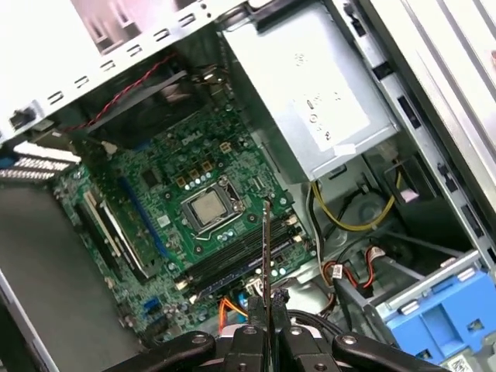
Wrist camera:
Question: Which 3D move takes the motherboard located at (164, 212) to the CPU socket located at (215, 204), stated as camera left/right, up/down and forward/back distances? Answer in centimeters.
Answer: 6.3 cm right, 1.0 cm up, 0.6 cm back

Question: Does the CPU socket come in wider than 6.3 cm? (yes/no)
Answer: no

